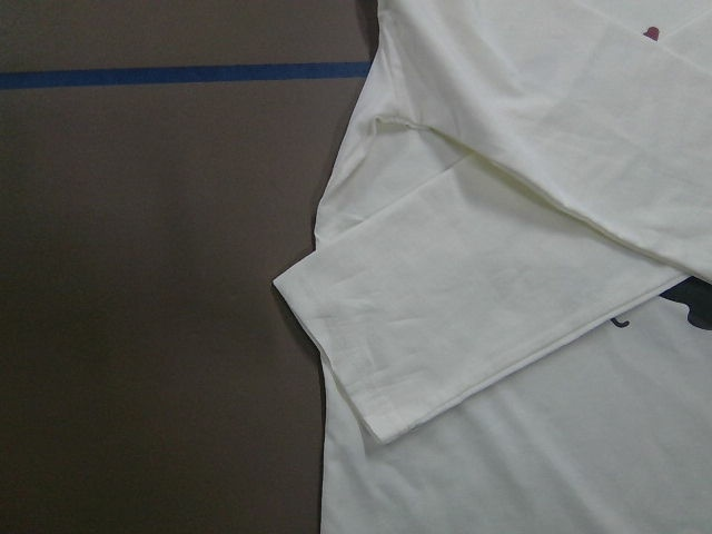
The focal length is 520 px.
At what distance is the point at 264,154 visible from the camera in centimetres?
31.0

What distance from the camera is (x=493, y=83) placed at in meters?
0.326

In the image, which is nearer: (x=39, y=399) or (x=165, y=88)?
(x=39, y=399)

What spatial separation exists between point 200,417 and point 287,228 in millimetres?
118

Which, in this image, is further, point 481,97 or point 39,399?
point 481,97

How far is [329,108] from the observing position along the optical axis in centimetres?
31.6

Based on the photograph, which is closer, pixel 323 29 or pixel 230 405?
pixel 230 405

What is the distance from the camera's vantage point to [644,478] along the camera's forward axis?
0.305m

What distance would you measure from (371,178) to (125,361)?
17.6 cm

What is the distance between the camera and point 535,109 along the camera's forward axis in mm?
326

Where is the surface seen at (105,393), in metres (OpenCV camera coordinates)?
(-0.139, 0.068, 0.286)

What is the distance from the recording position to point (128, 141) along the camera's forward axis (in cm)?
30.3

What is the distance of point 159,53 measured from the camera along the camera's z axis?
311mm

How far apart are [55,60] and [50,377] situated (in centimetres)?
18.5

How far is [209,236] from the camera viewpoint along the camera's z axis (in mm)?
301

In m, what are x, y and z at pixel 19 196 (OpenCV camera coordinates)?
(-0.192, -0.042, 0.294)

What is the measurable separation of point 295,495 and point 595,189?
10.11 inches

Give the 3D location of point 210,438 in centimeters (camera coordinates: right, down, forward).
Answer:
(-8.1, 9.4, 28.8)

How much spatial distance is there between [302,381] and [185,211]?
11.9cm

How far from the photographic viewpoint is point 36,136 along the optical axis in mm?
299

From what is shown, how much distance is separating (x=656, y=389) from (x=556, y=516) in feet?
0.320
